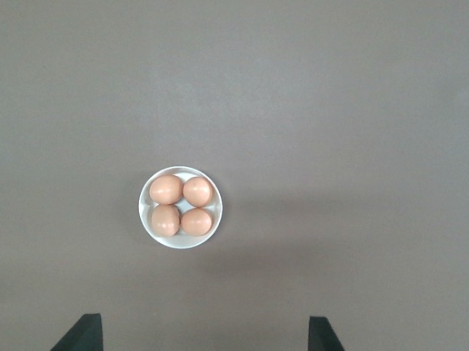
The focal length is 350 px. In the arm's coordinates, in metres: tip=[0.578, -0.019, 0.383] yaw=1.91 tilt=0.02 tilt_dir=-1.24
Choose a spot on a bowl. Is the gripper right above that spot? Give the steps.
Bowl: pixel (182, 240)
Going straight down, the gripper lands at: (227, 206)
Error right in the image: about -0.067 m
Error up in the image: about -0.045 m
Image right, in the arm's axes = (cos(yaw), sin(yaw)) = (cos(1.91), sin(1.91)) = (-0.333, 0.943)
Image up, in the arm's axes = (-sin(yaw), cos(yaw)) = (-0.943, -0.333)
Move = error right * image right + error up * image up = -0.067 * (-0.333, 0.943) + (-0.045) * (-0.943, -0.333) = (0.065, -0.048) m
New position = tip + move = (0.578, -0.019) + (0.065, -0.048) = (0.643, -0.067) m
Distance to move = sqrt(0.065^2 + (-0.048)^2) = 0.081 m
Lined up (within 0.02 m)? 0.081 >= 0.02, so no
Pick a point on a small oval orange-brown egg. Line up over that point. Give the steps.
Small oval orange-brown egg: pixel (196, 219)
Going straight down, the gripper lands at: (227, 206)
Error right in the image: about -0.044 m
Error up in the image: about -0.013 m
Image right, in the arm's axes = (cos(yaw), sin(yaw)) = (cos(1.91), sin(1.91)) = (-0.333, 0.943)
Image up, in the arm's axes = (-sin(yaw), cos(yaw)) = (-0.943, -0.333)
Move = error right * image right + error up * image up = -0.044 * (-0.333, 0.943) + (-0.013) * (-0.943, -0.333) = (0.027, -0.037) m
New position = tip + move = (0.578, -0.019) + (0.027, -0.037) = (0.605, -0.056) m
Distance to move = sqrt(0.027^2 + (-0.037)^2) = 0.046 m
Lined up before the move (within 0.02 m)? 0.046 >= 0.02, so no
